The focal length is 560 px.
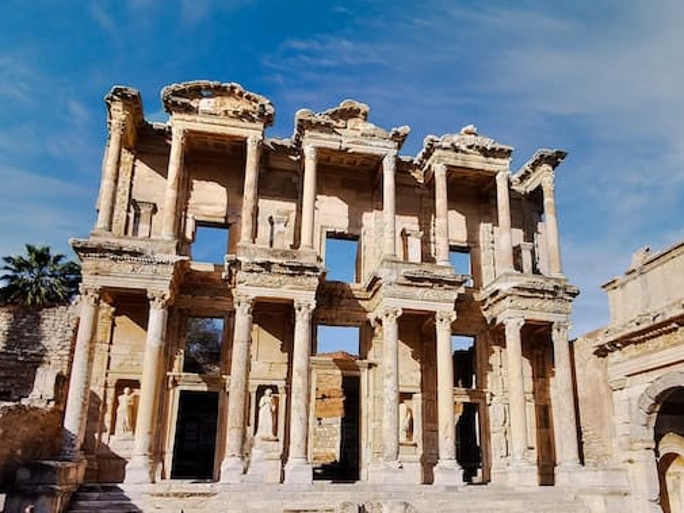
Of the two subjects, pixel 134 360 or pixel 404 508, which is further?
pixel 134 360

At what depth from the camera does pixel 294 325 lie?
19.2 meters

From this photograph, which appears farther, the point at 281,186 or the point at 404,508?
the point at 281,186

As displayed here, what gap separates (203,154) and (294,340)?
8504 millimetres

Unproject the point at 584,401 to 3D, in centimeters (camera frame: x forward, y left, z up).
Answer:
(1952, -887, -531)

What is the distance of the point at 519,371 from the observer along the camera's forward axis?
60.5 feet

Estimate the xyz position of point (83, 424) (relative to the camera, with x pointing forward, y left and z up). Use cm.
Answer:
(1635, 754, -495)

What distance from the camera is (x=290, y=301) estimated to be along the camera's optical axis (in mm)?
18266

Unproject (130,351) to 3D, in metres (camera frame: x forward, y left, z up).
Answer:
(18.77, 7.00, -3.21)

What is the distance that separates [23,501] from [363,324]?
11.8 metres

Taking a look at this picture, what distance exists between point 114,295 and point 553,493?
15.1m

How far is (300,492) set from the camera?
14.5m

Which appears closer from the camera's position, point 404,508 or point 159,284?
point 404,508

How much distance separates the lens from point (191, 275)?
19677mm

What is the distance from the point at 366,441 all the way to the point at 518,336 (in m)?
6.45

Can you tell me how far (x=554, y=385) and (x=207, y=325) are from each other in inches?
1115

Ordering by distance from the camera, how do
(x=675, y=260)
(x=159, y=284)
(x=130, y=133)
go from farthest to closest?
(x=130, y=133)
(x=159, y=284)
(x=675, y=260)

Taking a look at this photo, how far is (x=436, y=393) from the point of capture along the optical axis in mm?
19893

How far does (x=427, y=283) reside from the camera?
18.9 meters

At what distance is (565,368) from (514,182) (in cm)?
864

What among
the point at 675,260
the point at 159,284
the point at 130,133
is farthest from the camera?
the point at 130,133

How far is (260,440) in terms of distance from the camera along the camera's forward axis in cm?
1805

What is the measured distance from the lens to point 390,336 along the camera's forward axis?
59.8ft
